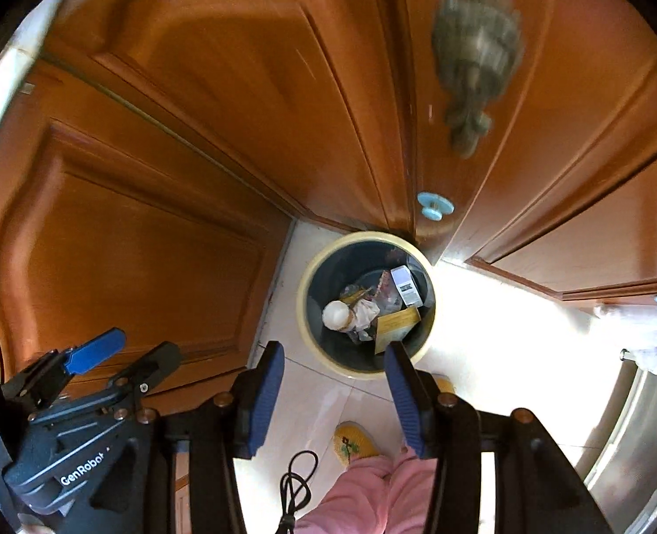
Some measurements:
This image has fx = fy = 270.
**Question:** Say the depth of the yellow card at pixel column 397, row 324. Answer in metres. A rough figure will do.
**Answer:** About 0.51m.

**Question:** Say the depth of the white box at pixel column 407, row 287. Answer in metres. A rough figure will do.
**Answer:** About 0.53m.

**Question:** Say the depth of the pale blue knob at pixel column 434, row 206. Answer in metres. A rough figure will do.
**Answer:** About 0.22m.

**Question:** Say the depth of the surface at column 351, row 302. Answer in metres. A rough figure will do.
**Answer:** About 0.57m.

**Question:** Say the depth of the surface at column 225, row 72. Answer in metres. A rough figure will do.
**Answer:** About 0.13m.

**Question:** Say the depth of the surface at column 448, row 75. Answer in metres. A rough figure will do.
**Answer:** About 0.08m.

